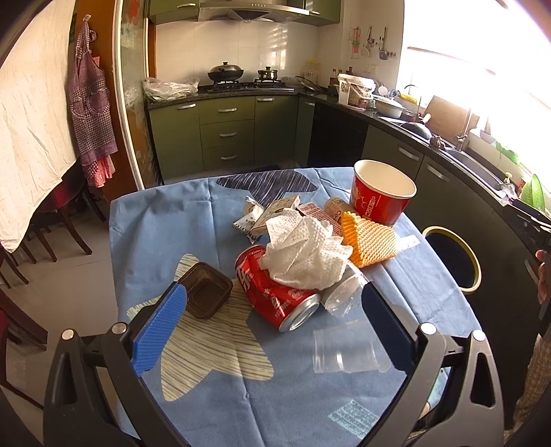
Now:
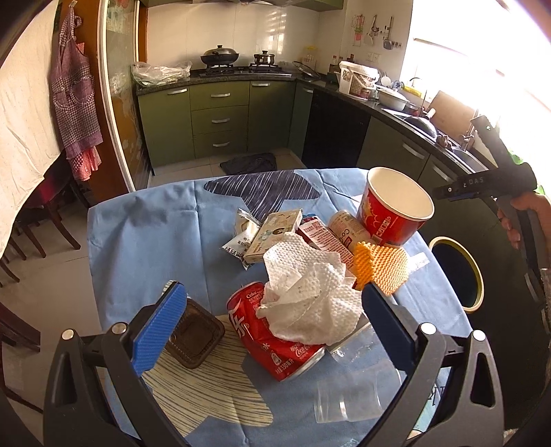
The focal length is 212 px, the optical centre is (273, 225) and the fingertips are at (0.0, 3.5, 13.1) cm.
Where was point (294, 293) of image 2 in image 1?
[289, 241]
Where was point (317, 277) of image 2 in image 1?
[306, 226]
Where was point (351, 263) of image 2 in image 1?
[341, 233]
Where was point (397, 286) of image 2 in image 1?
[386, 256]
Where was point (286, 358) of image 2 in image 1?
[284, 300]
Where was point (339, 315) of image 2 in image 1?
[327, 261]
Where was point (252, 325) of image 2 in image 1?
[256, 277]
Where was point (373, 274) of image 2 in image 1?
[358, 236]
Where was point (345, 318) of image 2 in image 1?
[332, 263]
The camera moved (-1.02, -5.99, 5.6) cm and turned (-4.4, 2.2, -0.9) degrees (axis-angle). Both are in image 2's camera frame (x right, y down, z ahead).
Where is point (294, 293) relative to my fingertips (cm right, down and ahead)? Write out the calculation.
Same point in image 1: (289, 241)
Lens distortion: small
Corrected for the turn = (289, 241) rotated by (4.4, -2.2, 0.9) degrees = (281, 225)
Shift in y = 225 - 293 = -68 px
Pixels from centre = 225 - 225 = 0 px
Depth = (focal length × move down - pixels from centre × move ahead) / shift = (212 × (-5.99) - 0 × 5.6) / (-68) = (-1269.88 - 0) / (-68) = -1269.88 / (-68) = 18.7 cm
Right of the camera ≈ 2.0 cm
Down from the camera ≈ 6.3 cm
From the fingertips = (right, down, depth) - fingertips = (2.0, 6.3, 18.7) - (0.0, 3.5, 13.1) = (2.0, 2.8, 5.6) cm
Would the fingertips close on that exact spot? no
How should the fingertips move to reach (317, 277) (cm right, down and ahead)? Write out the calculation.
Same point in image 1: (306, 226)
Lens distortion: small
Corrected for the turn = (306, 226) rotated by (4.4, -2.2, 0.9) degrees = (298, 210)
Shift in y = 210 - 277 = -67 px
Pixels from centre = 210 - 225 = -15 px
Depth = (focal length × move down - pixels from centre × move ahead) / shift = (212 × (-5.99) - (-15) × 5.6) / (-67) = (-1269.88 - (-84)) / (-67) = -1185.88 / (-67) = 17.7 cm
Right of the camera ≈ 3.8 cm
Down from the camera ≈ 4.5 cm
From the fingertips = (right, down, depth) - fingertips = (3.8, 4.5, 17.7) - (0.0, 3.5, 13.1) = (3.8, 1.0, 4.6) cm
Would the fingertips close on that exact spot? no
